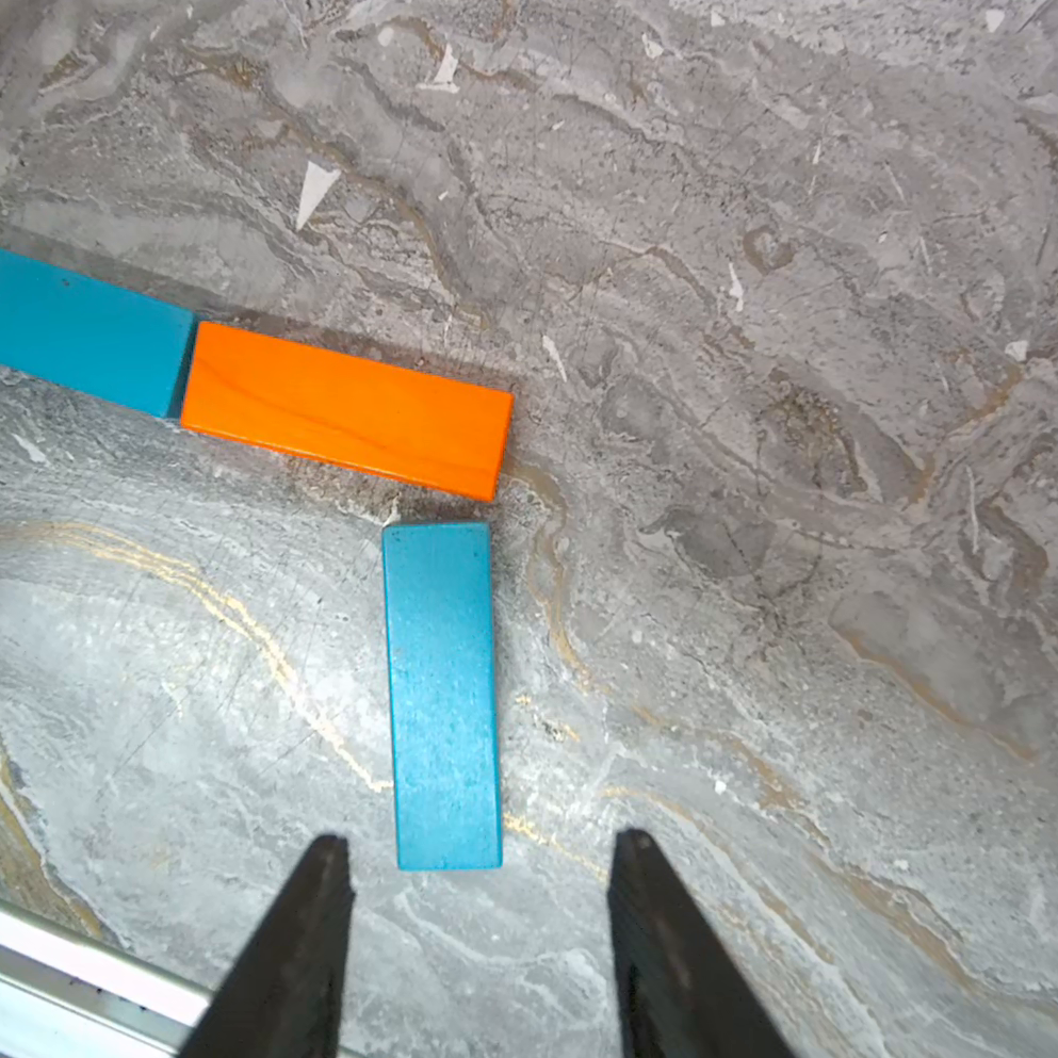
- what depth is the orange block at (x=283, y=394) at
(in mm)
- Its depth is about 202 millimetres.
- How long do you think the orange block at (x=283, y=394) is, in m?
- I'd put the orange block at (x=283, y=394) at 0.091 metres.
